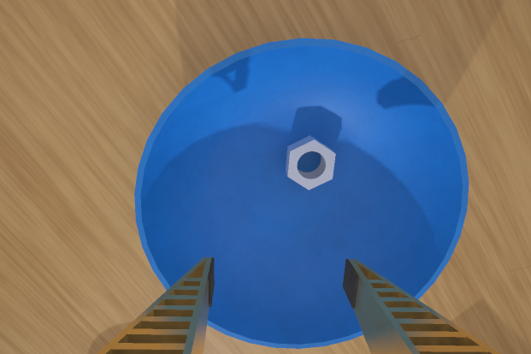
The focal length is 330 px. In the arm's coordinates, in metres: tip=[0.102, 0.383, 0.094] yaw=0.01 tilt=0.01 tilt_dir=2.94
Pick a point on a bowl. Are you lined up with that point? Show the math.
Bowl: at (283, 225)
Where the gripper would land: (272, 223)
Error right in the image ~ 0.007 m
Error up in the image ~ -0.001 m
Image right, in the arm's axes = (cos(yaw), sin(yaw)) = (cos(0.01), sin(0.01)) = (1.000, 0.010)
Image up, in the arm's axes = (-sin(yaw), cos(yaw)) = (-0.010, 1.000)
Move = error right * image right + error up * image up = 0.007 * (1.000, 0.010) + (-0.001) * (-0.010, 1.000) = (0.007, -0.001) m
Target = tip + move = (0.102, 0.383) + (0.007, -0.001) = (0.109, 0.382) m
Length of the move = sqrt(0.007**2 + (-0.001)**2) = 0.007 m
Lined up (within 0.02 m)? 0.007 < 0.02, so yes
